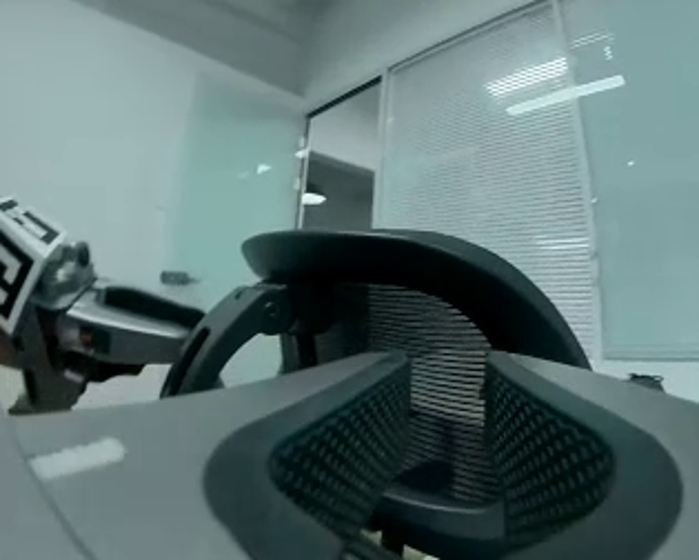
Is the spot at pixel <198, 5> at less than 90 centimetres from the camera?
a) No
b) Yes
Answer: a) No
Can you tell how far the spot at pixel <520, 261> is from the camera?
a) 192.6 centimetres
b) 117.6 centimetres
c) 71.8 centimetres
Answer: b) 117.6 centimetres
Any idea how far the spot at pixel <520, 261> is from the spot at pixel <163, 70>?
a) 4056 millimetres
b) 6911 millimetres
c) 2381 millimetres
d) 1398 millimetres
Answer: c) 2381 millimetres
